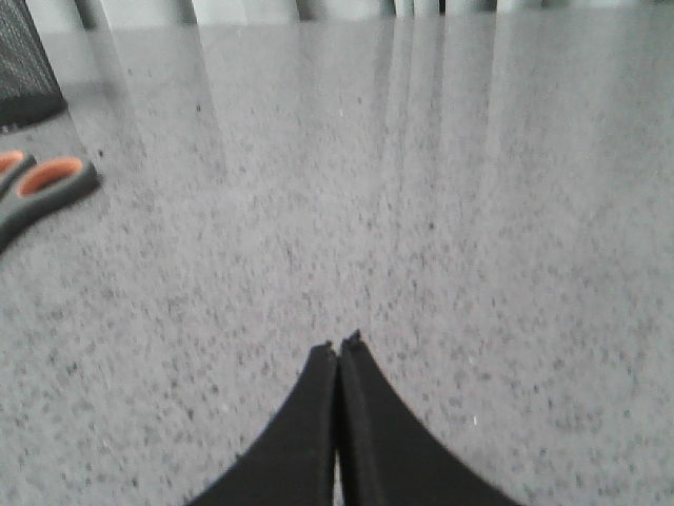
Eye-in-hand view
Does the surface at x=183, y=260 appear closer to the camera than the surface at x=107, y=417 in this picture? no
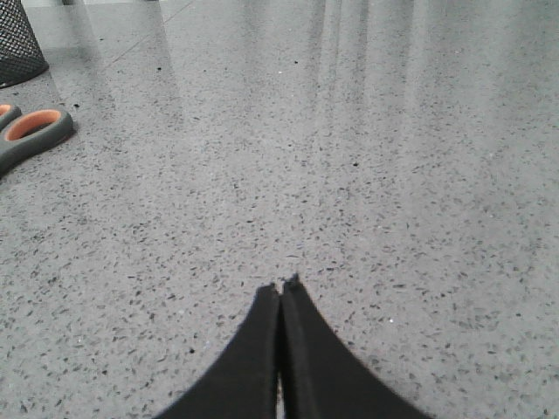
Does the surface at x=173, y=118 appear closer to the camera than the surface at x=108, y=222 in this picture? no
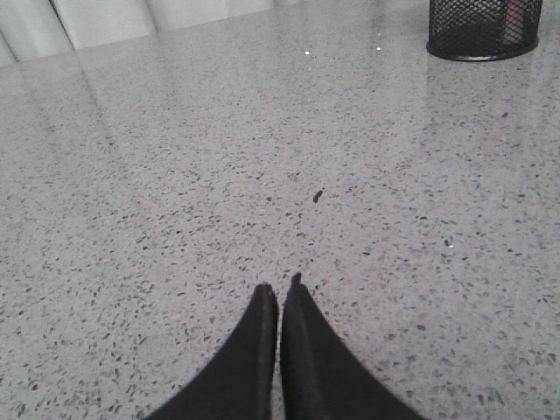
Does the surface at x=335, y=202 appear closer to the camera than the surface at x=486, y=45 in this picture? yes
